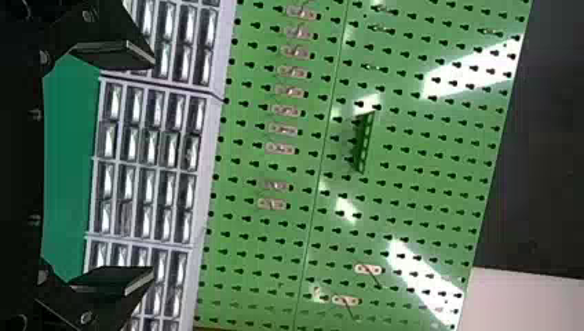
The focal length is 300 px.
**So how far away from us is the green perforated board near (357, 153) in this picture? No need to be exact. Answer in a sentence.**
The green perforated board near (357, 153) has a depth from the camera of 79cm.

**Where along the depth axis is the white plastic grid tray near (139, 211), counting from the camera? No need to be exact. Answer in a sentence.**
The distance between the lens and the white plastic grid tray near (139, 211) is 63cm.

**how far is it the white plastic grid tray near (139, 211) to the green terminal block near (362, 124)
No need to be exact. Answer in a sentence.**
Measured in 3D, the distance from the white plastic grid tray near (139, 211) to the green terminal block near (362, 124) is 57cm.

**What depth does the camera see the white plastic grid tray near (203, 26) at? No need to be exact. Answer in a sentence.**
From the lens, the white plastic grid tray near (203, 26) is about 60cm away.

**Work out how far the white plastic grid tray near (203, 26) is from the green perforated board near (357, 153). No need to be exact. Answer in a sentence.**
Measured in 3D, the distance from the white plastic grid tray near (203, 26) to the green perforated board near (357, 153) is 47cm.

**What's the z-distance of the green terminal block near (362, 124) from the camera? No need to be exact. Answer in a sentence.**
The z-distance from the camera to the green terminal block near (362, 124) is 79cm.

